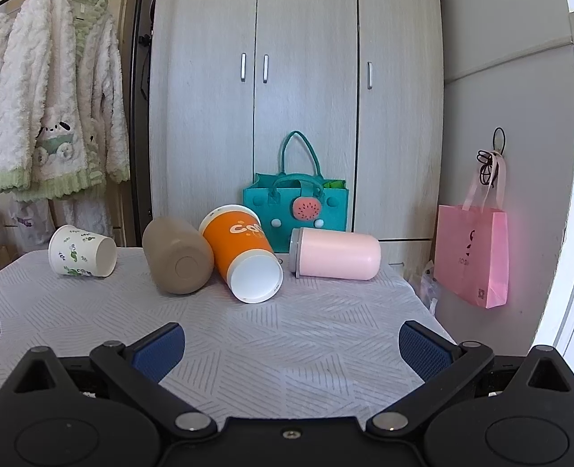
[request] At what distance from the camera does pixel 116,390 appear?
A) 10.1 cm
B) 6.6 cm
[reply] B
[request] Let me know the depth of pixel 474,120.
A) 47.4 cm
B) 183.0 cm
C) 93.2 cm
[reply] C
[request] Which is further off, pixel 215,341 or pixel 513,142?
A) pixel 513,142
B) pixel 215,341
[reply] A
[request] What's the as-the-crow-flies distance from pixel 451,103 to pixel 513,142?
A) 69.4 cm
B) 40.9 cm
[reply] B
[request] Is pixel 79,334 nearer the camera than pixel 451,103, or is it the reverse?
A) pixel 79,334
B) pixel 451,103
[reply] A
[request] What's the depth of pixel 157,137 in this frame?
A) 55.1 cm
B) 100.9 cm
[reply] B
